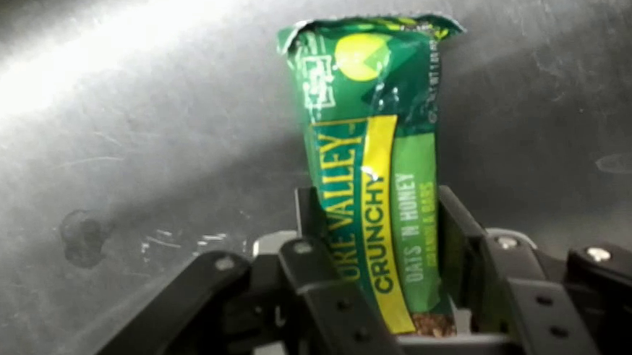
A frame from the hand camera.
Would the green granola bar packet located at (374, 173) be more than 75 mm from the camera in this shot?
Answer:
yes
Between the point at (278, 99) and the point at (481, 266), what's closest to the camera?
Answer:
the point at (481, 266)
I need to know: is the point at (358, 60) nearer the camera than the point at (168, 351) is?
Answer:
no
does the point at (316, 91) sit closer to the lens than the point at (119, 191) does
Answer:
yes
How far does the camera sit from the point at (142, 111)?
Answer:
~190 mm
Measure the green granola bar packet located at (374, 173) to the point at (142, 111), straight line.
Answer:
~95 mm
Tell me the distance between the point at (481, 266) and the point at (278, 99).
Answer:
~92 mm
